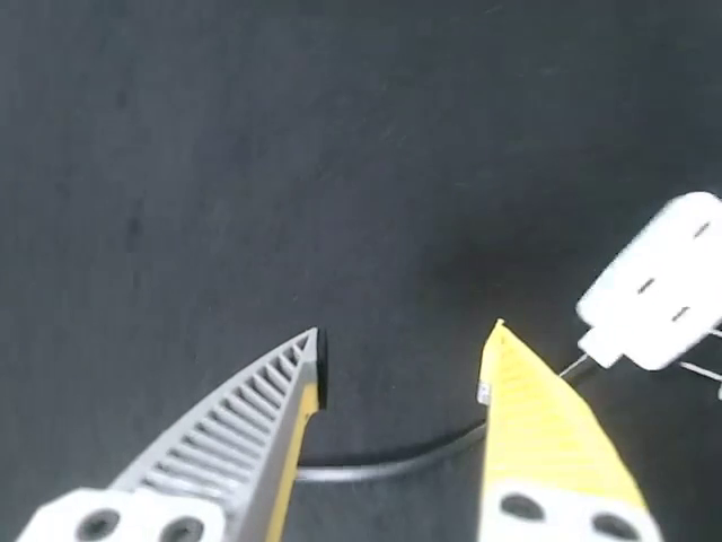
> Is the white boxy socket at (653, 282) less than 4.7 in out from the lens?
No.
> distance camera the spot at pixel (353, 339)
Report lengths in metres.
0.184
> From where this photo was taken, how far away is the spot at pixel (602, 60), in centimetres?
17.3
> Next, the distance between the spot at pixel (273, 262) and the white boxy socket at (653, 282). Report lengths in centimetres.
12.6
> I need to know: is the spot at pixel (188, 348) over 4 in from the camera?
Yes.
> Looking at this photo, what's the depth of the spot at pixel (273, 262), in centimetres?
19.2
